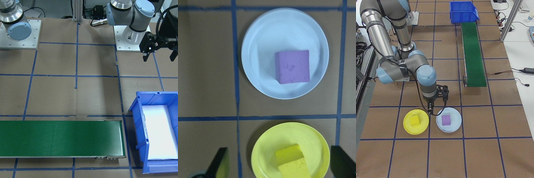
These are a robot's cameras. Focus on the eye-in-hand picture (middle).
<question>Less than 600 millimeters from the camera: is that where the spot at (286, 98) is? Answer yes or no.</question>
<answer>yes</answer>
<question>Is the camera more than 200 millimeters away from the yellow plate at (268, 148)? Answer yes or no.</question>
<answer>yes</answer>
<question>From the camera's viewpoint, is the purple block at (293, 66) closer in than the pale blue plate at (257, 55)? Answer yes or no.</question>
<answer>yes</answer>
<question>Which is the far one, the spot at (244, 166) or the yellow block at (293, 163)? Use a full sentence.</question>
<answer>Between the spot at (244, 166) and the yellow block at (293, 163), the greater distance from the camera belongs to the spot at (244, 166).</answer>
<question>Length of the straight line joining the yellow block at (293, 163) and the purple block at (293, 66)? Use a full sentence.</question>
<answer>distance from the yellow block at (293, 163) to the purple block at (293, 66) is roughly 206 millimeters</answer>
